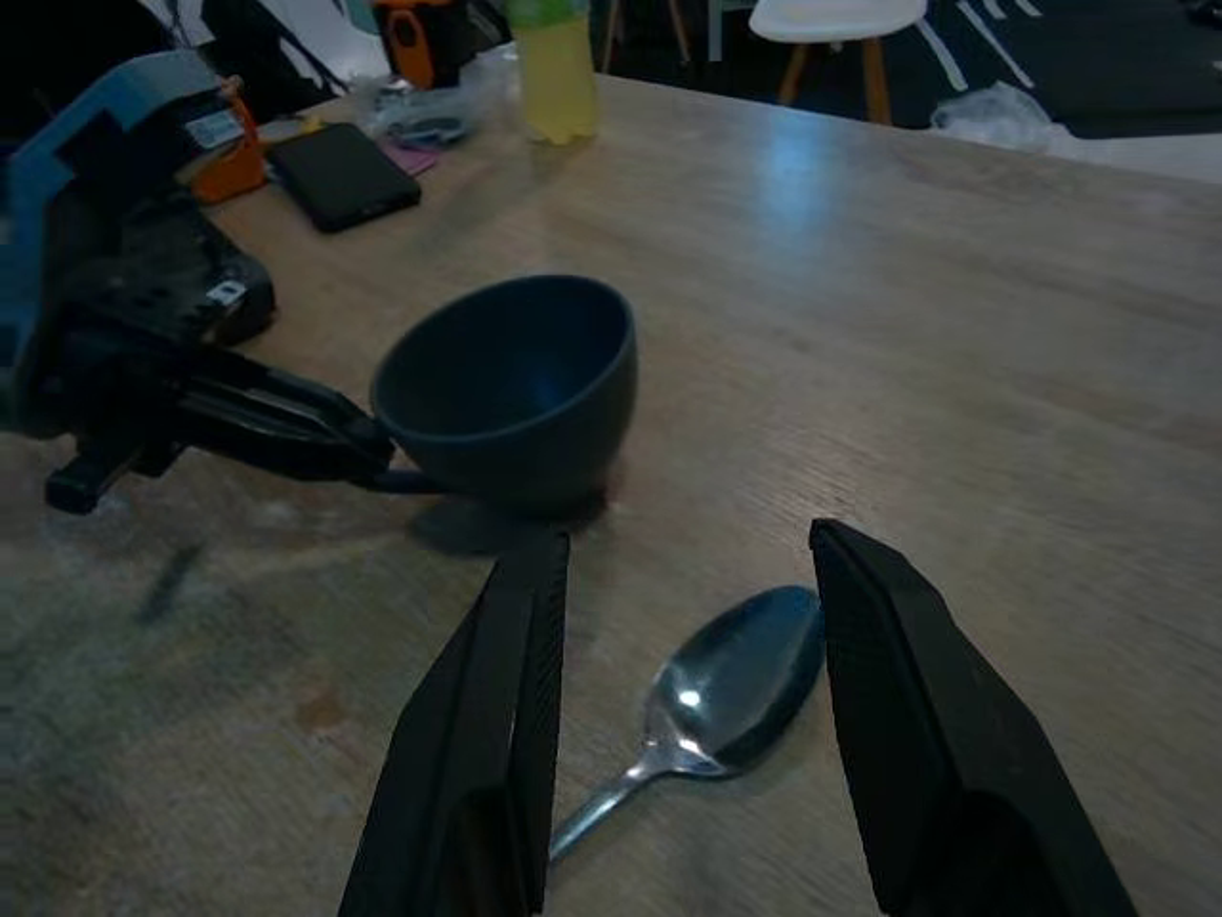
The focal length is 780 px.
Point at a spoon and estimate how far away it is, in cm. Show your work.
Location: (728, 696)
Endpoints: (650, 695), (731, 776)
Span in pixels = √((731 − 650)² + (776 − 695)²) = 115 px
True span ≈ 3.0 cm
Distance = focal length × true span ÷ span in pixels = 780 × 3.0 ÷ 115 = 20.3 cm
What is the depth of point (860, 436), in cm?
28.9
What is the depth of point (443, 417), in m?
0.280
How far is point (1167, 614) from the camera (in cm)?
21.9
